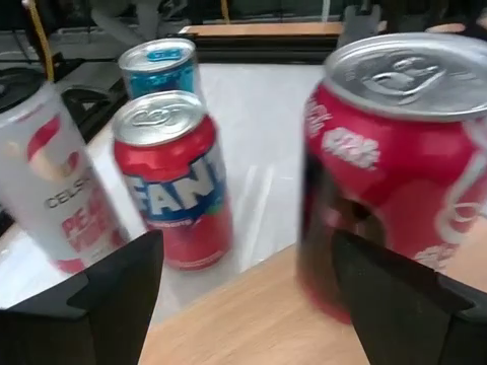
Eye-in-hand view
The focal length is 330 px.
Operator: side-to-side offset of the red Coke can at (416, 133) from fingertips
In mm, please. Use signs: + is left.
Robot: -49
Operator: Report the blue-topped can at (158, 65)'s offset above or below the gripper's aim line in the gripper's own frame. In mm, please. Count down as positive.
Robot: -57
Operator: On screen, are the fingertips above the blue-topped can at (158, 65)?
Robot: no
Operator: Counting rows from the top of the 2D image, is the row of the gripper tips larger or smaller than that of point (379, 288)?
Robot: smaller
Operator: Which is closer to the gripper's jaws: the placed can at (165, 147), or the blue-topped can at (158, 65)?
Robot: placed can
